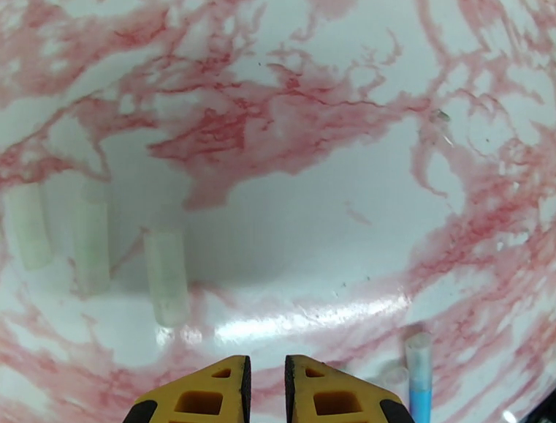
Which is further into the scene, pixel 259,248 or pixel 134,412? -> pixel 259,248
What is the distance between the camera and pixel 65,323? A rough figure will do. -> about 114 mm
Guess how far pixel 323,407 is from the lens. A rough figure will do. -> about 70 mm
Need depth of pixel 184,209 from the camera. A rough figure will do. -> about 115 mm
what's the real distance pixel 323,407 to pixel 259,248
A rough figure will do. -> about 68 mm
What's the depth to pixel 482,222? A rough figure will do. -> about 141 mm
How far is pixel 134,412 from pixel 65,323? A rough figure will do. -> about 92 mm
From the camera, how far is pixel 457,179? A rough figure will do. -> about 133 mm
